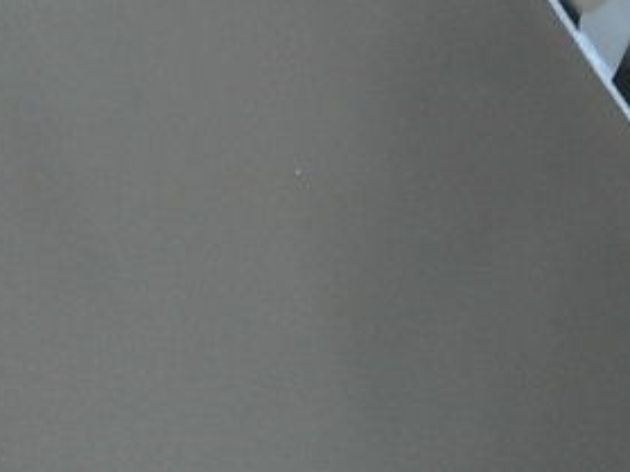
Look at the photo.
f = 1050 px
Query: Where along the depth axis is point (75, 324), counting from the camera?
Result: About 16.6 in.
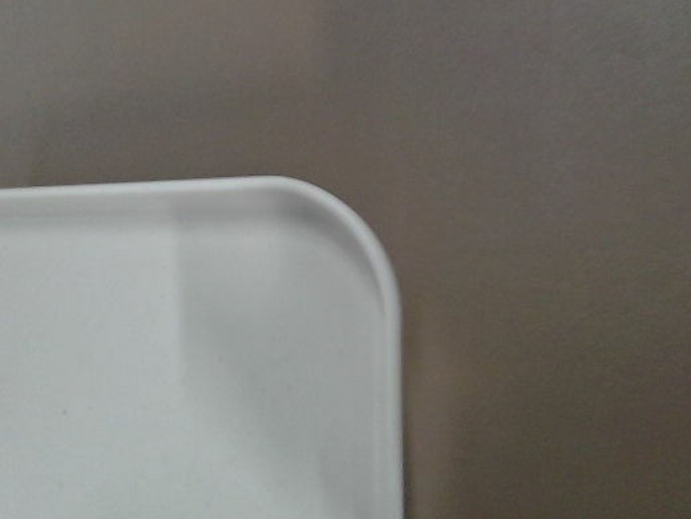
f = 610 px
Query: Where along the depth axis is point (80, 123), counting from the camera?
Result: About 11.7 in.
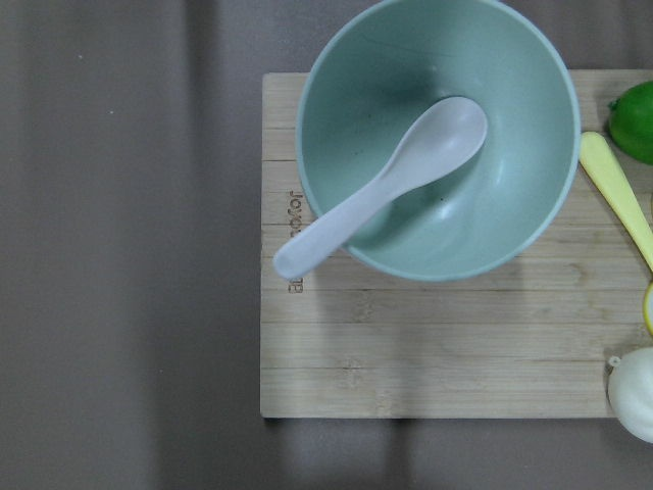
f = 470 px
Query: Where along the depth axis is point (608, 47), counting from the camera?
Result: About 13.5 in.
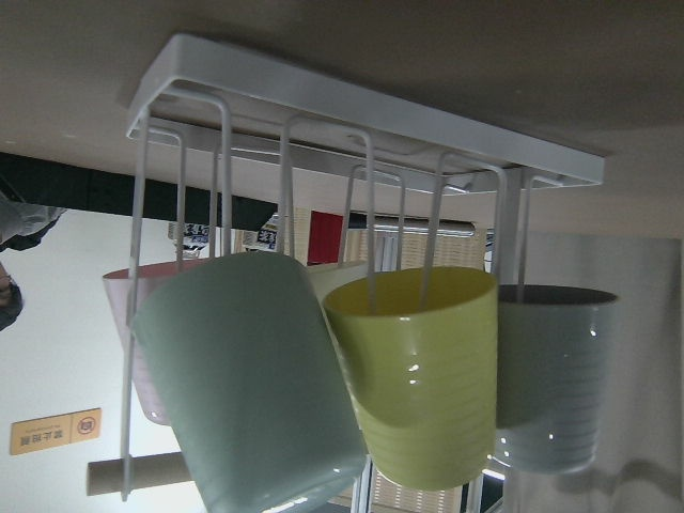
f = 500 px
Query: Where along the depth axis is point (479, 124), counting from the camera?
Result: About 8.5 in.
